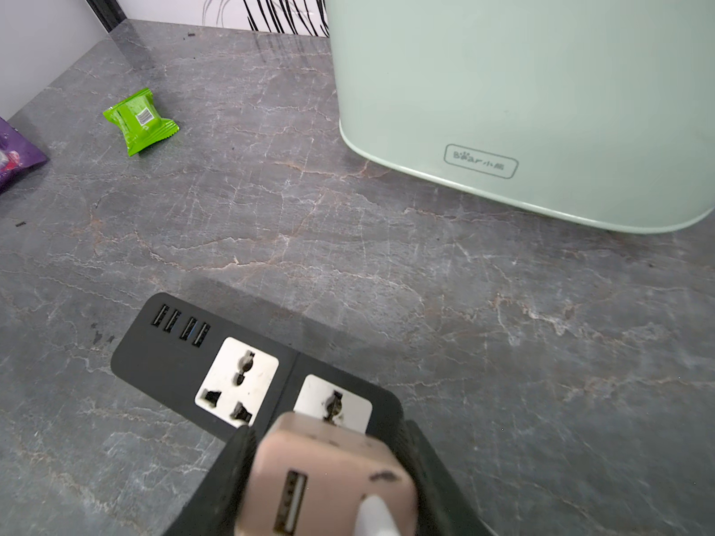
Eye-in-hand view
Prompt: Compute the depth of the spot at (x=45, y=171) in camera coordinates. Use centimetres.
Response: Around 28.0 cm

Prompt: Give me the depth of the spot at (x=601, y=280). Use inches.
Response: Around 7.4 in

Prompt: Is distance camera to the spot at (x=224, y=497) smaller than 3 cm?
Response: No

